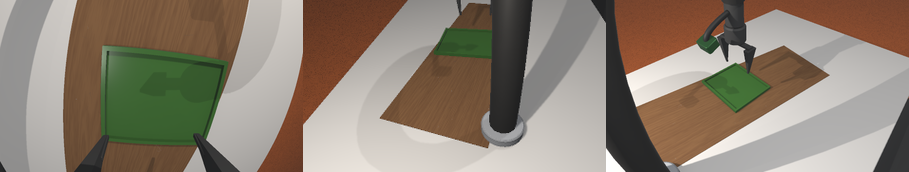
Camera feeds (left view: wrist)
distance camera to the tray located at [158, 95]:
24.1 cm
distance camera to the spot at pixel [58, 62]:
21.3 cm
distance camera to the spot at pixel [7, 80]:
21.0 cm
distance camera to the spot at pixel [194, 39]:
22.0 cm
distance camera to the spot at pixel [157, 88]:
23.7 cm
distance camera to the spot at pixel [160, 4]:
20.0 cm
viewer distance to the spot at pixel [30, 100]:
22.8 cm
the spot at pixel [0, 90] depth (from camera):
21.3 cm
